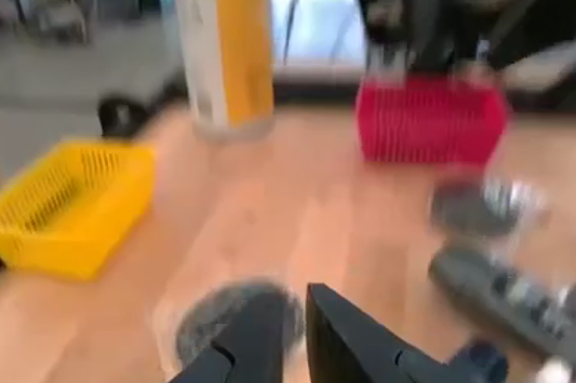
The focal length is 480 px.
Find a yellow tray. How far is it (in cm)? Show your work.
Location: (55, 221)
Opposite edges: (11, 265), (131, 145)
Size in the image = sqrt((131 - 11)^2 + (265 - 145)^2) = 170 px
Actual size: about 15.9 cm
Depth = focal length * actual size / size in the image = 480 * 15.9 / 170 = 44.9 cm
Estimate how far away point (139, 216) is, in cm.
47.8
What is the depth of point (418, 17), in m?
0.299
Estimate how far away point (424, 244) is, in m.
0.412
